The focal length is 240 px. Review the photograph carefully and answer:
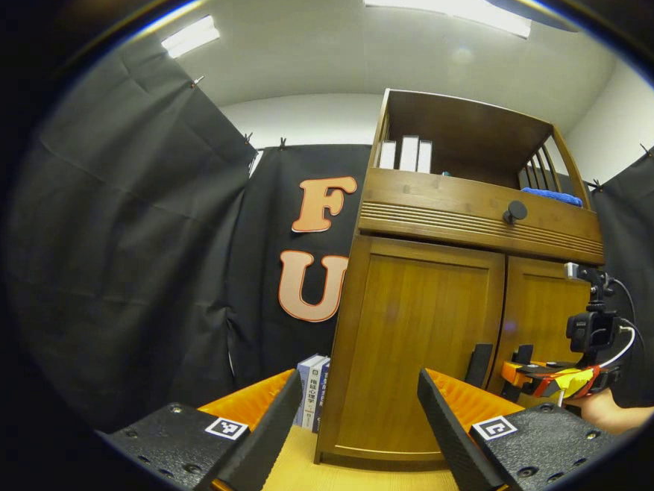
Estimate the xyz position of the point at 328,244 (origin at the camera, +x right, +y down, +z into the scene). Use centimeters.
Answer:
(0.5, -0.5, 97.7)

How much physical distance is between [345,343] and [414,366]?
11.9 cm

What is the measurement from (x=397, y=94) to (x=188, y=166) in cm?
79.2

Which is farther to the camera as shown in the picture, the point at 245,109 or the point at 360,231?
the point at 245,109

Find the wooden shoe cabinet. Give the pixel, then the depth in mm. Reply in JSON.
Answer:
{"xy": [423, 342], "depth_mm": 324}

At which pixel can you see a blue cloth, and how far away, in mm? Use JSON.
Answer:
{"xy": [552, 195], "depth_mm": 338}

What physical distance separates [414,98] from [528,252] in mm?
619

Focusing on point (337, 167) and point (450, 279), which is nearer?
point (450, 279)

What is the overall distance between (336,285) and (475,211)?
662 millimetres

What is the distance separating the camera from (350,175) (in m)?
1.05

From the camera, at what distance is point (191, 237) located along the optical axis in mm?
791

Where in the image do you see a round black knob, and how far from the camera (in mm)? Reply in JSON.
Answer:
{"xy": [515, 211], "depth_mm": 304}

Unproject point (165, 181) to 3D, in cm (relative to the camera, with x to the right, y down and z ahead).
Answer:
(-57.4, -25.5, 67.1)

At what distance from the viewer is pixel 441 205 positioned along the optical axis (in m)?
0.38

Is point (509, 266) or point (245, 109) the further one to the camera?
point (245, 109)

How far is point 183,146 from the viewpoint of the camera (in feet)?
2.38

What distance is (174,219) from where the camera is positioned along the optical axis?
71.6cm

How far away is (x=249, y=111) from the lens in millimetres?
2252

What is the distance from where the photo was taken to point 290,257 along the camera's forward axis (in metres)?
1.01

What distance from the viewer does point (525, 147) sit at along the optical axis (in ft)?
1.86
